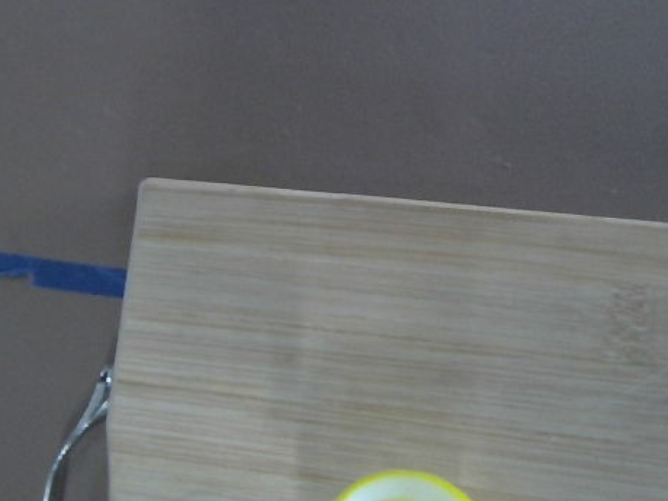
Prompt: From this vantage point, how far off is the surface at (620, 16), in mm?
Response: 218 millimeters

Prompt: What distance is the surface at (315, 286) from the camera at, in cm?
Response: 21.3 centimeters

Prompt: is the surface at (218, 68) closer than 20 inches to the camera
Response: yes

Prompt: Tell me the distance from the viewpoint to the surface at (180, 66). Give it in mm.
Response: 237 millimeters

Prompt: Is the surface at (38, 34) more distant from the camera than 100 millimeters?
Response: yes

